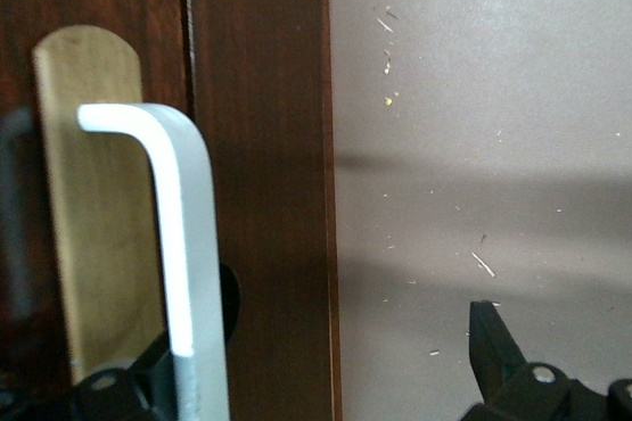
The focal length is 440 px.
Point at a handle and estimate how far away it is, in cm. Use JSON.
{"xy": [173, 142], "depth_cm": 11.0}
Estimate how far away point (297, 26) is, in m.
0.221
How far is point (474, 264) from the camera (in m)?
0.242
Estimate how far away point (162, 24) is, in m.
0.143
